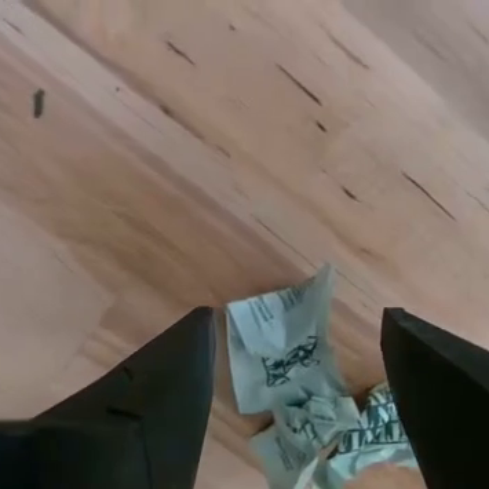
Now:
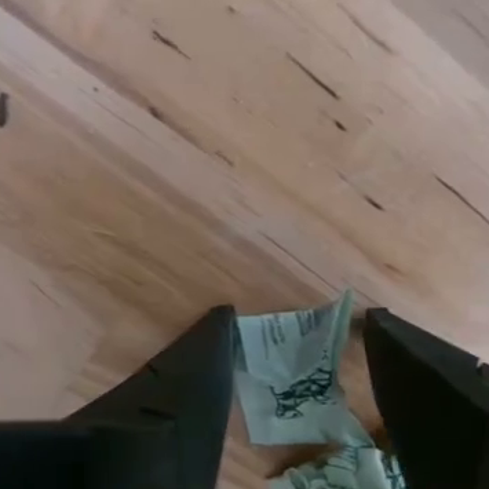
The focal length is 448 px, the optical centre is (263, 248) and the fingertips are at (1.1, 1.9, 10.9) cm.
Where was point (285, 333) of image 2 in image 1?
[272, 311]
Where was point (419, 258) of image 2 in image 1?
[388, 243]
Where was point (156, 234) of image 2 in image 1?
[163, 214]
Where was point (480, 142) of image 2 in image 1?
[439, 144]
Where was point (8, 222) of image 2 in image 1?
[37, 199]
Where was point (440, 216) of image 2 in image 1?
[406, 207]
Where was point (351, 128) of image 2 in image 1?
[331, 129]
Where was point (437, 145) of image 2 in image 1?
[403, 145]
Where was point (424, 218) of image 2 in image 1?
[393, 208]
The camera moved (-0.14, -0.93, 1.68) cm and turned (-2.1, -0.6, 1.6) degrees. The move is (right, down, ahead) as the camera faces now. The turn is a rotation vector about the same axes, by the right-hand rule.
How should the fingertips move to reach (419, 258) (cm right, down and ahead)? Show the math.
Same point in image 1: (388, 243)
Lens distortion: small
Without the rotation = (388, 243) rotated by (2.1, 0.6, -1.6) degrees = (393, 223)
Shift in y = 223 - 258 = -35 px
Pixels from centre = 223 - 248 = -25 px
Depth = (focal length * move down - pixels from centre * move ahead) / shift = (448 * (-0.93) - (-25) * 1.68) / (-35) = (-416.64 - (-42)) / (-35) = -374.64 / (-35) = 10.7 cm
Right of the camera = (x - centre x) * depth / focal length = (419 - 263) * 10.7 / 448 = 3.7 cm
Down from the camera = (y - centre y) * depth / focal length = (258 - 248) * 10.7 / 448 = 0.2 cm
Offset = (right, down, depth) - fingertips = (3.7, 0.2, 10.7) - (1.1, 1.9, 10.9) = (2.6, -1.7, -0.2) cm
Between the fingers? maybe
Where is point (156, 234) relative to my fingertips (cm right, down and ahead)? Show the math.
Same point in image 1: (163, 214)
Lens distortion: small
Without the rotation = (163, 214) rotated by (2.1, 0.6, -1.6) degrees = (166, 200)
Shift in y = 200 - 234 = -34 px
Pixels from centre = 200 - 248 = -48 px
Depth = (focal length * move down - pixels from centre * move ahead) / shift = (448 * (-0.93) - (-48) * 1.68) / (-34) = (-416.64 - (-80.64)) / (-34) = -336 / (-34) = 9.9 cm
Right of the camera = (x - centre x) * depth / focal length = (156 - 263) * 9.9 / 448 = -2.4 cm
Down from the camera = (y - centre y) * depth / focal length = (234 - 248) * 9.9 / 448 = -0.3 cm
Offset = (right, down, depth) - fingertips = (-2.4, -0.3, 9.9) - (1.1, 1.9, 10.9) = (-3.5, -2.2, -1.0) cm
Between the fingers? no
